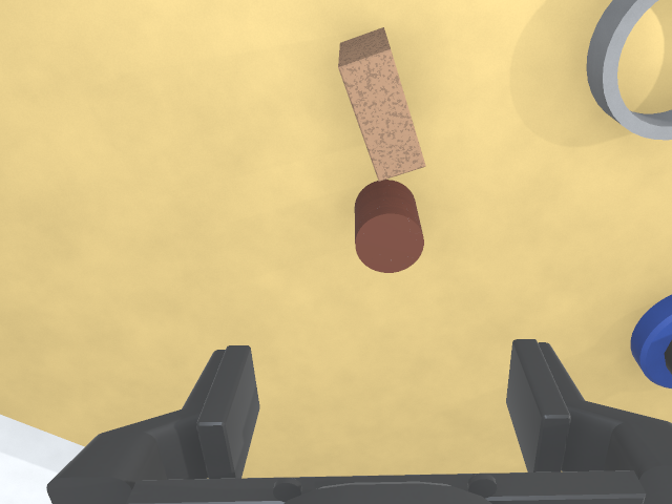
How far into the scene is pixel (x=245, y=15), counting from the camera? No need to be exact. 30cm.
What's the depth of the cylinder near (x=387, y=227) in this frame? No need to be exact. 31cm.
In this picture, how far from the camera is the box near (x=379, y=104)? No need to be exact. 26cm.
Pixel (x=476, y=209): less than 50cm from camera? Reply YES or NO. YES.
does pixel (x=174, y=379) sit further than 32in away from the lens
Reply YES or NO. NO.
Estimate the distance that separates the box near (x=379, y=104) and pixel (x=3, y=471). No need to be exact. 52cm.
